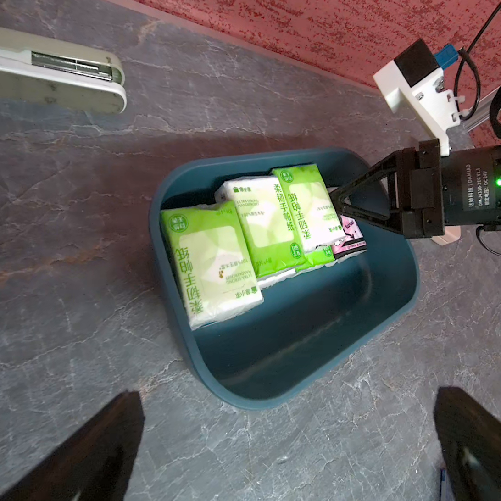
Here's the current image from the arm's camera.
the green-and-white packet at (315, 219) distance from viewpoint	27.2 cm
width (the green packet at (206, 244))	5.0 cm
range to the green packet at (206, 244)	20.5 cm
longest extent of the green packet at (206, 244)	7.3 cm
the green packet at (206, 244) ↔ the green-and-white packet at (315, 219) distance	10.4 cm
